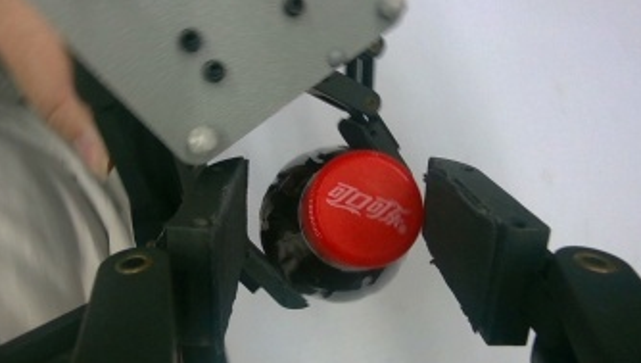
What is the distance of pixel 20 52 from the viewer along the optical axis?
0.176m

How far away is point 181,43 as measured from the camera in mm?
101

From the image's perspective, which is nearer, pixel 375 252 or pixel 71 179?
pixel 375 252

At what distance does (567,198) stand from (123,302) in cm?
35.9

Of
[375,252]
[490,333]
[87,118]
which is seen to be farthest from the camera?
[87,118]

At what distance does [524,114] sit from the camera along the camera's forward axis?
1.147 feet

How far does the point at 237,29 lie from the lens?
104mm

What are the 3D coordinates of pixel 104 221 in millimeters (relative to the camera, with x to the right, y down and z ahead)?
(-171, 32, 320)

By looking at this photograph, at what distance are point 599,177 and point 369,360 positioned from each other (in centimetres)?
23.3

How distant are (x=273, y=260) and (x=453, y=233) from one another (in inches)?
3.84

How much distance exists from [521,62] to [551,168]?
92 millimetres

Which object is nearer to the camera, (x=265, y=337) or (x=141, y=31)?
(x=141, y=31)

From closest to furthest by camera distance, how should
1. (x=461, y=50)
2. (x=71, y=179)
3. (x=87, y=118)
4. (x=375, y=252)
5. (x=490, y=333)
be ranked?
(x=490, y=333), (x=375, y=252), (x=87, y=118), (x=71, y=179), (x=461, y=50)

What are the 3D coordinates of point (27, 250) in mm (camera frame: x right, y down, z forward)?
(-196, 46, 268)

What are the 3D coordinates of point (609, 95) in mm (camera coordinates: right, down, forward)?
(240, -72, 356)

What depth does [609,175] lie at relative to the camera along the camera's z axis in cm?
34.5

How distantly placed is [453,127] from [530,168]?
0.068 meters

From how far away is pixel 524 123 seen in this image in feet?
1.142

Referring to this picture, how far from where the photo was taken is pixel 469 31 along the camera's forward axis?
359mm

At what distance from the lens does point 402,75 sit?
1.146 feet

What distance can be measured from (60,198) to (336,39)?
28.4 cm

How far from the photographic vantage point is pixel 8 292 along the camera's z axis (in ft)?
0.818

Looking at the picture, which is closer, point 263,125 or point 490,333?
point 490,333
